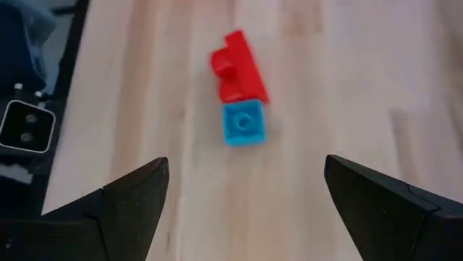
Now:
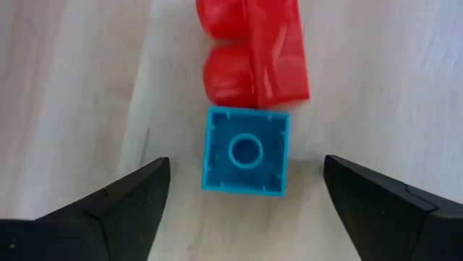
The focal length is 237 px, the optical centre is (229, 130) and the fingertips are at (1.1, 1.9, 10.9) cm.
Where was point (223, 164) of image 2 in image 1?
[234, 129]
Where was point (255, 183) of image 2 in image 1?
[250, 135]
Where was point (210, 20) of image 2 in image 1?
[217, 68]
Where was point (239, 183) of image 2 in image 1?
[242, 136]
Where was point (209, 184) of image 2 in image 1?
[229, 138]
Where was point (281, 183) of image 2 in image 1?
[263, 132]
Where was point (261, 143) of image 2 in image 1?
[250, 116]
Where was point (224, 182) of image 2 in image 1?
[235, 136]
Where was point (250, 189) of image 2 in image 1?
[248, 137]
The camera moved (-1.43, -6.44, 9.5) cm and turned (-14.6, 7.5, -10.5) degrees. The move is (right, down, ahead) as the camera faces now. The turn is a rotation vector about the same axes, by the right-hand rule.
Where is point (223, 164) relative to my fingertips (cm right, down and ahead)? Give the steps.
In image 1: (234, 129)
Lens distortion: small
With the camera's turn undone = (234, 129) rotated by (14.6, -7.5, 10.5) degrees = (208, 65)
Disparity in y = 65 - 164 = -99 px
Pixels from centre = 65 - 130 = -65 px
Depth = (focal length * move down - pixels from centre * move ahead) / disparity = (237 * (-6.44) - (-65) * 9.5) / (-99) = (-1526.28 - (-617.5)) / (-99) = -908.78 / (-99) = 9.2 cm
Right of the camera = (x - centre x) * depth / focal length = (223 - 229) * 9.2 / 237 = -0.2 cm
Down from the camera = (y - centre y) * depth / focal length = (164 - 130) * 9.2 / 237 = 1.3 cm
Offset = (right, down, depth) - fingertips = (-0.2, 1.3, 9.2) - (1.1, 1.9, 10.9) = (-1.3, -0.6, -1.7) cm
Would closing now pinch that exact spot? maybe
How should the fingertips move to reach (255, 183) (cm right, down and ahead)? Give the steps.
In image 1: (250, 135)
Lens distortion: small
With the camera's turn undone = (250, 135) rotated by (14.6, -7.5, 10.5) degrees = (223, 75)
Disparity in y = 75 - 183 = -108 px
Pixels from centre = 75 - 130 = -55 px
Depth = (focal length * move down - pixels from centre * move ahead) / disparity = (237 * (-6.44) - (-55) * 9.5) / (-108) = (-1526.28 - (-522.5)) / (-108) = -1003.78 / (-108) = 9.3 cm
Right of the camera = (x - centre x) * depth / focal length = (255 - 229) * 9.3 / 237 = 1.0 cm
Down from the camera = (y - centre y) * depth / focal length = (183 - 130) * 9.3 / 237 = 2.1 cm
Offset = (right, down, depth) - fingertips = (1.0, 2.1, 9.3) - (1.1, 1.9, 10.9) = (-0.1, 0.2, -1.6) cm
Would closing now pinch that exact spot? yes
